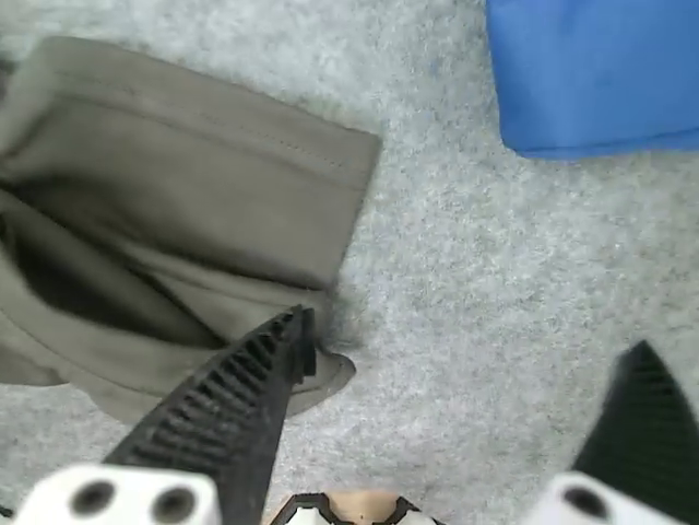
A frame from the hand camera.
The olive shirt near (x=186, y=197) and pixel (x=561, y=85) sit about five inches from each other.
From the viewpoint, pixel (x=393, y=465) is farther than pixel (x=113, y=42) by approximately three inches.
From the lens, the olive shirt near (x=186, y=197) is about seven inches away.
Depth-wise, of pixel (x=27, y=216) and pixel (x=683, y=73), the nearer is pixel (x=683, y=73).
Straight-line distance, pixel (x=393, y=465) to pixel (x=113, y=42): eight inches.
The z-distance from the camera to pixel (x=561, y=85) is five inches.
